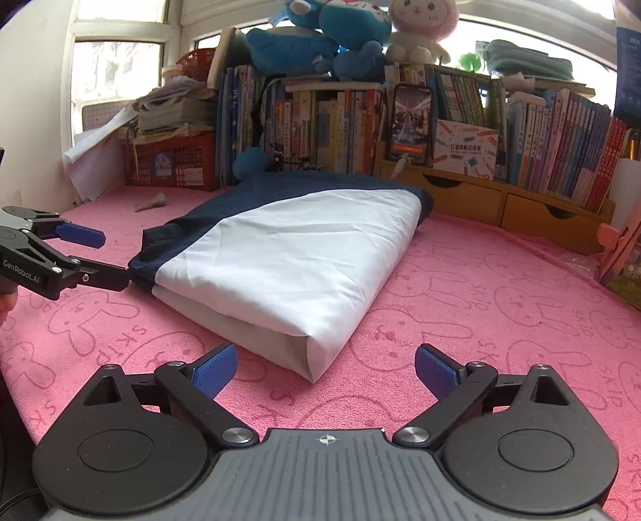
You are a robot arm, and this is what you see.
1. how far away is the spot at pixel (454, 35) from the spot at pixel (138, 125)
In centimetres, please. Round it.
80
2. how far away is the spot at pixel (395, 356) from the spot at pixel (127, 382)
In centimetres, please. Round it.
18
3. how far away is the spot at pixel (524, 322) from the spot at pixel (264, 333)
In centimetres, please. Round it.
24
